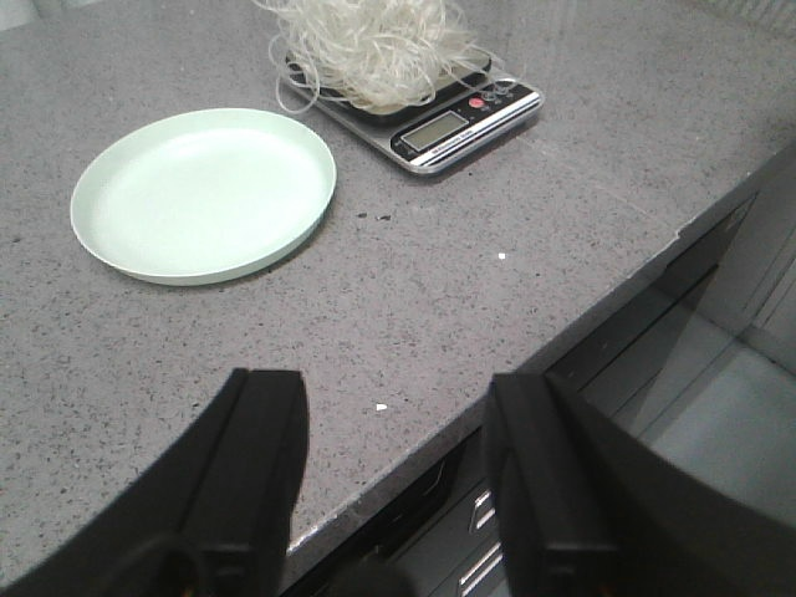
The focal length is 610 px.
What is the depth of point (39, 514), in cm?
30.0
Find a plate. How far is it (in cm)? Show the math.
Pixel: (205, 195)
Endpoints: (71, 216), (335, 178)
Apparent size = √((335 - 71)² + (216 - 178)²) = 267 px
Real size ≈ 17.9 cm
Depth = focal length × real size / apparent size = 610 × 17.9 / 267 = 40.9 cm
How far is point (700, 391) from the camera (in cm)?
133.2
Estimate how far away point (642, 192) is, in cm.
45.1
